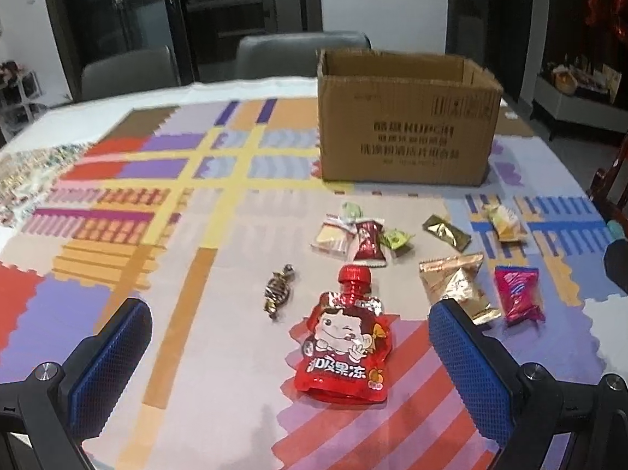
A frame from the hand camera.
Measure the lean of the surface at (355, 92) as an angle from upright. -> 0°
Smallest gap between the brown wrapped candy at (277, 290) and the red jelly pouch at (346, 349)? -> 35 mm
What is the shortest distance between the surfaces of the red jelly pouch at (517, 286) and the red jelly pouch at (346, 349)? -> 115 mm
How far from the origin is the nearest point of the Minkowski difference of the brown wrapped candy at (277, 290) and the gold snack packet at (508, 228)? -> 238 mm
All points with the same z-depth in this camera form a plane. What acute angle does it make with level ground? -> 45°
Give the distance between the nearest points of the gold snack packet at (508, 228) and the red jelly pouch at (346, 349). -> 174 mm
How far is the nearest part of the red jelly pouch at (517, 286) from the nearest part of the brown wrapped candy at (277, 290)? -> 211 mm
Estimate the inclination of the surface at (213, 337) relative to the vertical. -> 90°
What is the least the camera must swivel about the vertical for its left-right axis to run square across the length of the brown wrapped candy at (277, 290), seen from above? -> 20°
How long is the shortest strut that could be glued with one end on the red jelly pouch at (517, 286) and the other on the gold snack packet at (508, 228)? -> 47 mm
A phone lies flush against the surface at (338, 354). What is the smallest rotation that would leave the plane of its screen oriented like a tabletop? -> 17°
